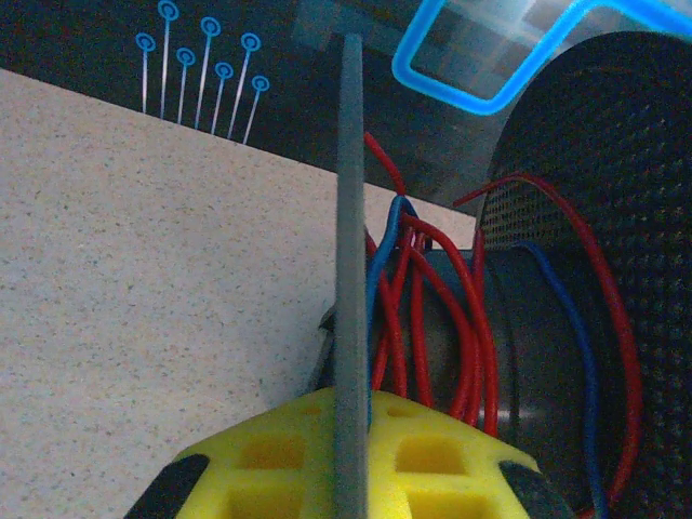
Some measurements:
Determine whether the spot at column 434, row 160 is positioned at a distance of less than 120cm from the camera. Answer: yes
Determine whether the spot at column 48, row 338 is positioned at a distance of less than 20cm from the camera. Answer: no
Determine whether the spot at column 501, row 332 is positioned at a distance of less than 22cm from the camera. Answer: yes
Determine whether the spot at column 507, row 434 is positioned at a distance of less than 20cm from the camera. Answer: yes
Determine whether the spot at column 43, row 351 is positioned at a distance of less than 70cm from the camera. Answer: yes
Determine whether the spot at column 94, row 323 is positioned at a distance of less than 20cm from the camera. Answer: no
